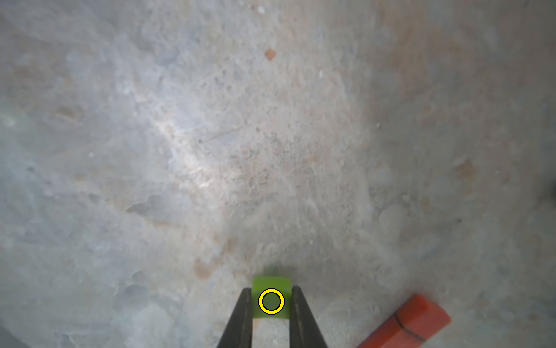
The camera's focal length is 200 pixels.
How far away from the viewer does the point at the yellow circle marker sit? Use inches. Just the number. 3.4
